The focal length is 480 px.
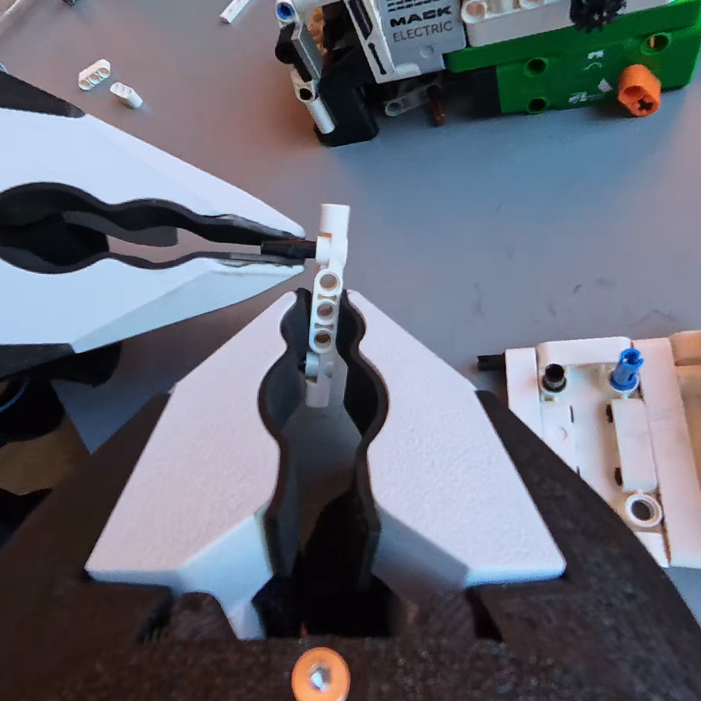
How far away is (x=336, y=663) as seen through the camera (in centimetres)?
5.2

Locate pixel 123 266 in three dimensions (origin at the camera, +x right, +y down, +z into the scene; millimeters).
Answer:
(-59, -22, 121)

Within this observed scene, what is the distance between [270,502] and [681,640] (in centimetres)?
5.4

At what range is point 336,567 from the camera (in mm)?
143

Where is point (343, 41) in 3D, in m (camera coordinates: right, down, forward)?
(-0.004, -0.116, 0.180)

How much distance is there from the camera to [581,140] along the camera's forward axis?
0.544ft

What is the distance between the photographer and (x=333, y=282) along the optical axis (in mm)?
130

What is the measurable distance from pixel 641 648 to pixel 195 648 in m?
0.05

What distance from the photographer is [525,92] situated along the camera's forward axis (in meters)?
0.17

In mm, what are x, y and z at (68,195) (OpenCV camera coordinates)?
(-74, -40, 120)

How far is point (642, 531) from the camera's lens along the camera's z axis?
11.8 centimetres

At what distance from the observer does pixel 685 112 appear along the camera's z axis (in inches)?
6.16

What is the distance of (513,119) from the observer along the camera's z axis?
17.9 cm

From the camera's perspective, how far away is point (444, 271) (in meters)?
0.17
